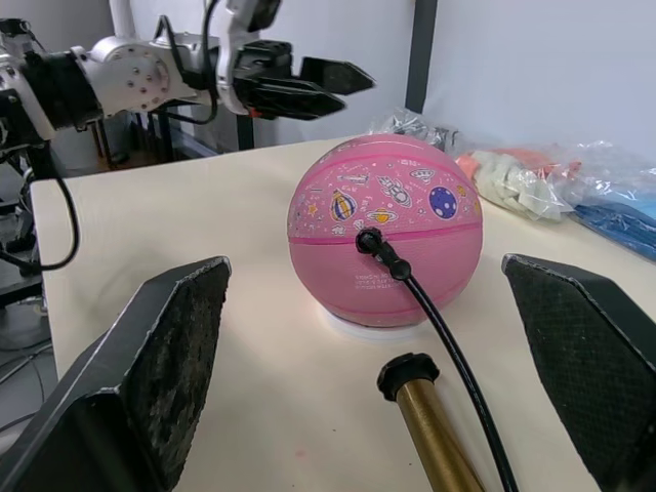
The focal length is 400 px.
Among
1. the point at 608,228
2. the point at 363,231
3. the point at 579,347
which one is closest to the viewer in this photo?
the point at 579,347

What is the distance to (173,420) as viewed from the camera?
6.7cm

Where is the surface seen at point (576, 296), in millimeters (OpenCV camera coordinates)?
(46, 9, 73)

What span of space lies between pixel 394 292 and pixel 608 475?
0.246 metres

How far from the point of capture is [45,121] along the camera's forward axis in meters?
0.322

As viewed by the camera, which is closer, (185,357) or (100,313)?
(185,357)

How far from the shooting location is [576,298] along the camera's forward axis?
0.239 ft

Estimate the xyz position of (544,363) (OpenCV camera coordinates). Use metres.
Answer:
(0.046, 0.025, 0.084)

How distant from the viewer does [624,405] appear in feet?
0.202

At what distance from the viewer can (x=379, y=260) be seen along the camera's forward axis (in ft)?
0.950

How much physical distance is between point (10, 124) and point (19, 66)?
45mm

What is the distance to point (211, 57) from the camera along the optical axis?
1.157 ft

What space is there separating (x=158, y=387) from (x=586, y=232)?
0.635 m

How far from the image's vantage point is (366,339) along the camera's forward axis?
1.158ft

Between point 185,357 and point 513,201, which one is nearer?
point 185,357

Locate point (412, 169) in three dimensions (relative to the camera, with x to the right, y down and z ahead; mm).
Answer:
(65, -58, 311)

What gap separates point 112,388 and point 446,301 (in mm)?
309

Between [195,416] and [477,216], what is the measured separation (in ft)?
0.941

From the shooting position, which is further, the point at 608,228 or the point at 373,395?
the point at 608,228

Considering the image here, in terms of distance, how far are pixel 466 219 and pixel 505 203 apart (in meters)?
0.338

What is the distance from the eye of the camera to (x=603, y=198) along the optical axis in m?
0.549

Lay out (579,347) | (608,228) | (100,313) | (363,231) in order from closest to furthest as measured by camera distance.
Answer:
1. (579,347)
2. (363,231)
3. (100,313)
4. (608,228)

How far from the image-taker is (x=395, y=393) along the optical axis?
0.283m
